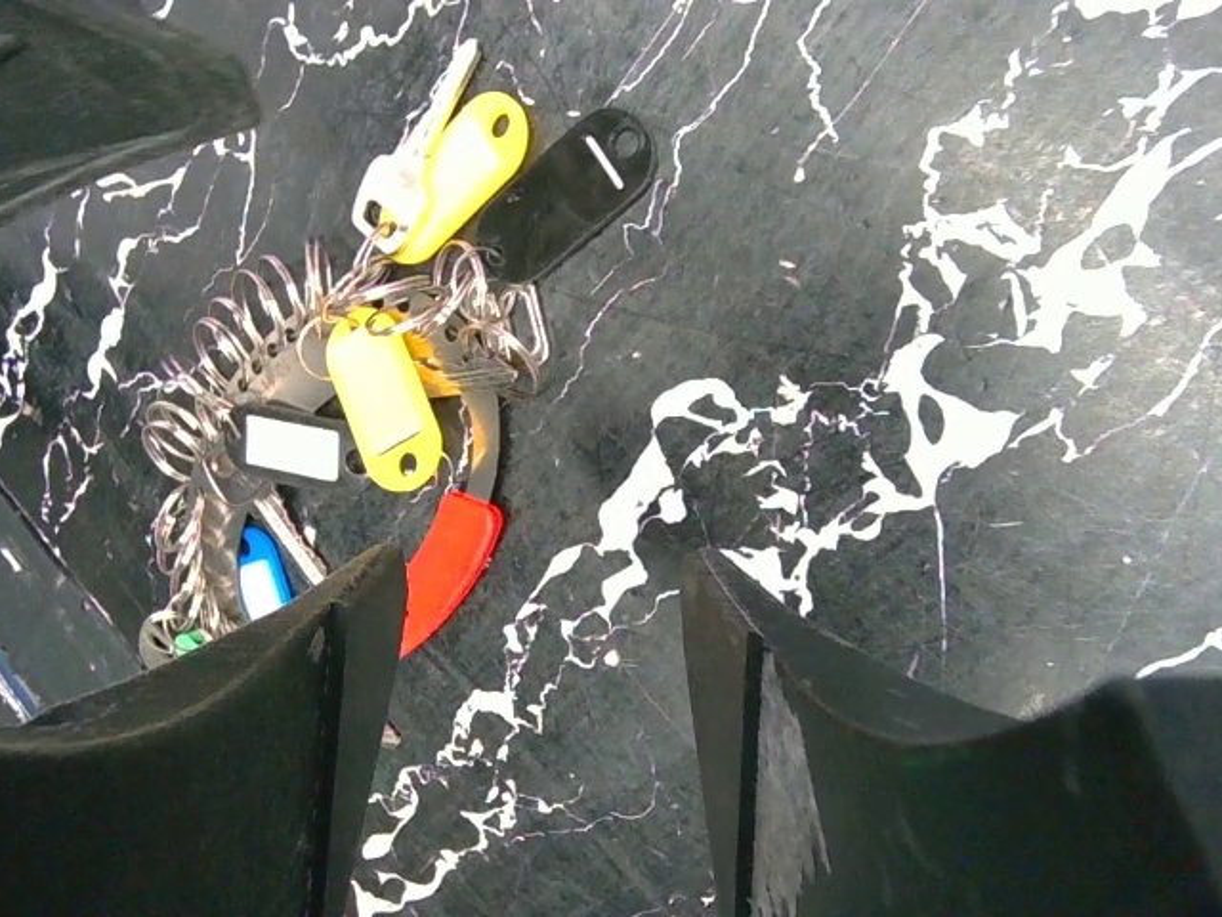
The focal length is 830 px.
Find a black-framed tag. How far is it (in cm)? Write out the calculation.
Position in the image: (589, 176)
Opposite edges: (487, 265), (645, 128)
Apparent span = sqrt((645 - 487)^2 + (265 - 128)^2) = 209 px
True span: about 4.8 cm
Distance = focal length * true span / apparent span = 830 * 4.8 / 209 = 19.1 cm
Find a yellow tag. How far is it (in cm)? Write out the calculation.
Position in the image: (386, 409)
Opposite edges: (349, 315), (418, 487)
Apparent span = sqrt((418 - 349)^2 + (487 - 315)^2) = 185 px
True span: about 4.8 cm
Distance = focal length * true span / apparent span = 830 * 4.8 / 185 = 21.5 cm
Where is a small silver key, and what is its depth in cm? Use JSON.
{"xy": [392, 195], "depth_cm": 20.3}
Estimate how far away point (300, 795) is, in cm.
8.9
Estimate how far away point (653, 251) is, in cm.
18.4
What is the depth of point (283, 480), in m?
0.236
